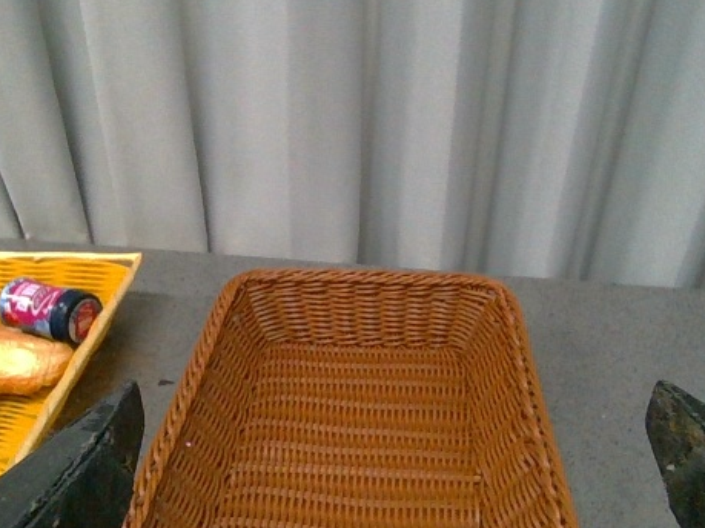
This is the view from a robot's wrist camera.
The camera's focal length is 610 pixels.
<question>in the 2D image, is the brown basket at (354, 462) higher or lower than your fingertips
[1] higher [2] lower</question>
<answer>2</answer>
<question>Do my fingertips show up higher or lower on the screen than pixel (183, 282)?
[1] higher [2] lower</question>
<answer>2</answer>
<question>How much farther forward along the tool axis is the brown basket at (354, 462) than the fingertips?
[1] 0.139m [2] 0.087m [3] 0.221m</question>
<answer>3</answer>
